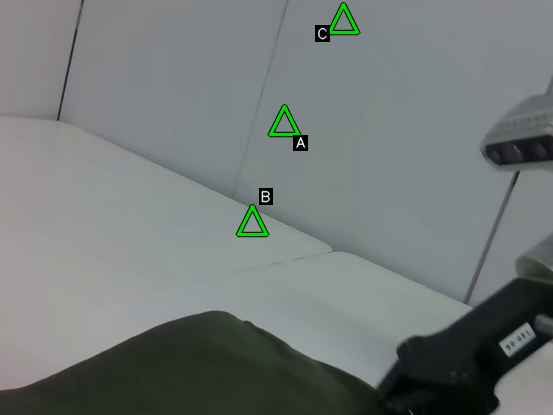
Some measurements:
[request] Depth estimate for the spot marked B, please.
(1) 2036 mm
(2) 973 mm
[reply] (2)
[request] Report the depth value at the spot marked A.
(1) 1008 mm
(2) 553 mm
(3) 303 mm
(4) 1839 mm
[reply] (1)
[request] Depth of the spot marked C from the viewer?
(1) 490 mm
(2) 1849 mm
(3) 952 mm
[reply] (3)
